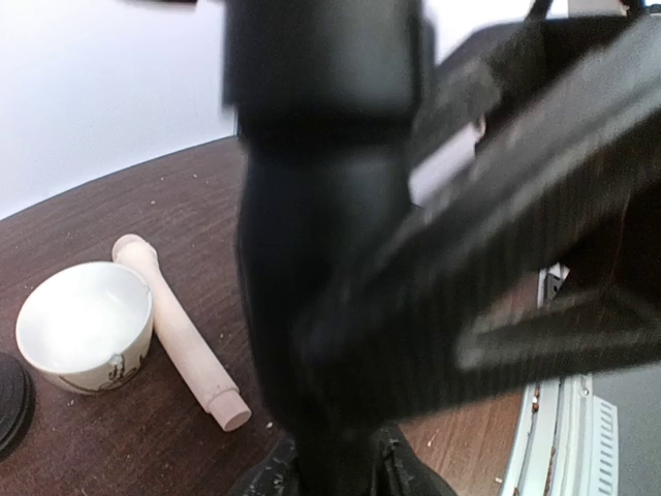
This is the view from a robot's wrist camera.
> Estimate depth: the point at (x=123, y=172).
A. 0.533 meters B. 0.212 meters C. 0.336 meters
A
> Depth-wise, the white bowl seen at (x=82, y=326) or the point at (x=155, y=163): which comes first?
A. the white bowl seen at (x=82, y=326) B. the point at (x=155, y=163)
A
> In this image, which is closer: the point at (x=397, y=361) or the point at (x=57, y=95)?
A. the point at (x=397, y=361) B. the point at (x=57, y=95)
A
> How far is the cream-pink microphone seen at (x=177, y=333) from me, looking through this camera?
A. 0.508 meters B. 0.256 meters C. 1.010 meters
B
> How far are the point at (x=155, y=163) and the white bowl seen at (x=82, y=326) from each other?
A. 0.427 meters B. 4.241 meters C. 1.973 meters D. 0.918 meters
A
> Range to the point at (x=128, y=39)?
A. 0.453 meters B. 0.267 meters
A
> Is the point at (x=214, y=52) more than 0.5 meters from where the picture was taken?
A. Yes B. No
A
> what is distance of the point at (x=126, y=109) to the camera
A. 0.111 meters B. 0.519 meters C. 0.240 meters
B
